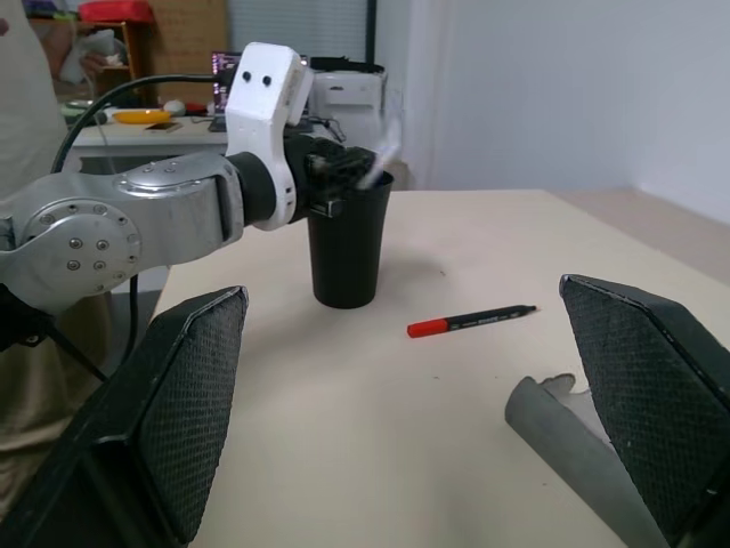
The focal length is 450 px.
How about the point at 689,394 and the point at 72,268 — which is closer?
the point at 689,394

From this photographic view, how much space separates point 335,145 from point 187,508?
0.286 m

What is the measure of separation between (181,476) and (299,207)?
25.2 centimetres

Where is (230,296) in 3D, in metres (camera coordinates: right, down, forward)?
(-0.026, 0.005, 0.092)

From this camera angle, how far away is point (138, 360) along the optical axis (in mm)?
64

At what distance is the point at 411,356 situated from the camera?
349 millimetres

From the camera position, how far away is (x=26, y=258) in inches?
7.99

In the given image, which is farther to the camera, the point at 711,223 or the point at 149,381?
the point at 711,223

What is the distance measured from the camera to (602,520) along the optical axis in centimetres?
23.1

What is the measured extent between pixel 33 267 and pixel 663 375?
24.3cm

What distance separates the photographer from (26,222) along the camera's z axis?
20.1 centimetres

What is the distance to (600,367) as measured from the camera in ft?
0.279

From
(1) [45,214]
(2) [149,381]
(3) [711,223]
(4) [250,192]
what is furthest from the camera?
(3) [711,223]

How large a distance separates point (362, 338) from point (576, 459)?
0.582 feet

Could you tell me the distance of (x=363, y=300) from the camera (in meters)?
0.408

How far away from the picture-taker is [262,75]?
0.885ft

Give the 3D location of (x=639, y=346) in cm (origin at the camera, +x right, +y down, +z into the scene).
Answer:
(4.7, 1.2, 7.3)
